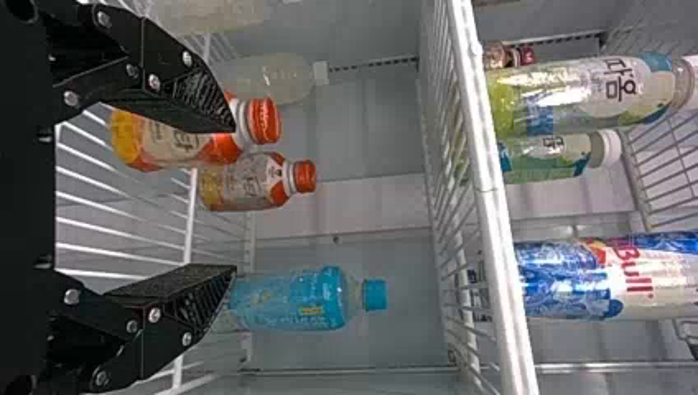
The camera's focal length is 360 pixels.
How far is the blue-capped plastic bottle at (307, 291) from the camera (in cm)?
36.0
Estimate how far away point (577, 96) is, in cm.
25.4
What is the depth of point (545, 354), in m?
0.465
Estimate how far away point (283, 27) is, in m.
0.507
